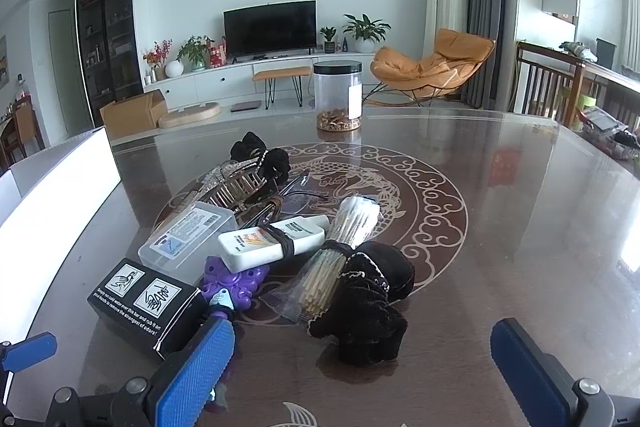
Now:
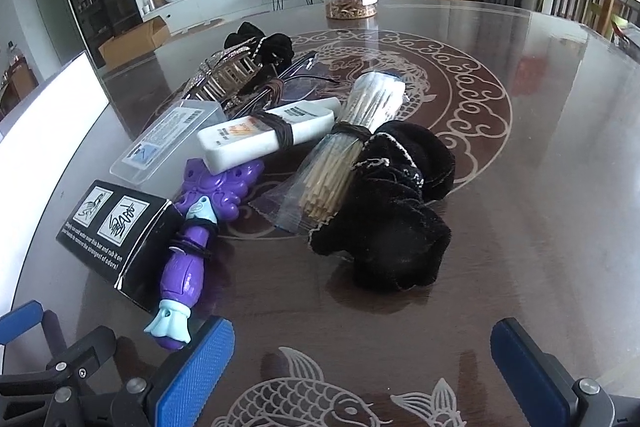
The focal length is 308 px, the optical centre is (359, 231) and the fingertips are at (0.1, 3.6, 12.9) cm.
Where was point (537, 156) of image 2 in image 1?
[487, 258]
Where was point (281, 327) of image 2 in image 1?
[284, 389]
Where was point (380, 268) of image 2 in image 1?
[357, 348]
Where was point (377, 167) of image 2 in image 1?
[356, 277]
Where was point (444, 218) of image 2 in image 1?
[404, 313]
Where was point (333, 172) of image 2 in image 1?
[324, 279]
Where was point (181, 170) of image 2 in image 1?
[203, 264]
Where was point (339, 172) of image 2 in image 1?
[329, 279]
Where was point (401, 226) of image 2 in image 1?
[371, 320]
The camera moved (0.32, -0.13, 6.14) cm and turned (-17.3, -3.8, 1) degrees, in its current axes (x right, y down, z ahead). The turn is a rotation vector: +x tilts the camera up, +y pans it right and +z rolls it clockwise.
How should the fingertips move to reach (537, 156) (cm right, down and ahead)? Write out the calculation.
Same point in image 1: (487, 258)
Lens distortion: too large to triangulate
Estimated depth ≈ 19.6 cm
Right of the camera ≈ 13.2 cm
Down from the camera ≈ -5.6 cm
Offset = (right, down, depth) - fingertips = (13.2, -5.6, 19.6) - (0.1, 3.6, 12.9) = (13.1, -9.2, 6.7) cm
Would the fingertips close on that exact spot? no
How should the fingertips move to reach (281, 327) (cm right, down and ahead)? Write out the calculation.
Same point in image 1: (284, 389)
Lens distortion: too large to triangulate
Estimated depth ≈ 13.9 cm
Right of the camera ≈ -3.7 cm
Down from the camera ≈ 4.6 cm
Offset = (right, down, depth) - fingertips = (-3.7, 4.6, 13.9) - (0.1, 3.6, 12.9) = (-3.8, 1.0, 1.0) cm
Would the fingertips close on that exact spot? maybe
